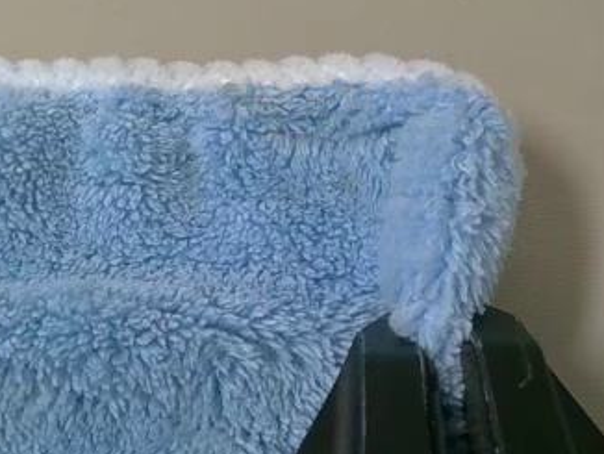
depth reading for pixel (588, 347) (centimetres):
10
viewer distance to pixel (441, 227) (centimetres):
9
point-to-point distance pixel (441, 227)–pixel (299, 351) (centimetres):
2
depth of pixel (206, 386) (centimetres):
9
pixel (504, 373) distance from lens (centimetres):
7
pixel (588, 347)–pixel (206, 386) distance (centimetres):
5
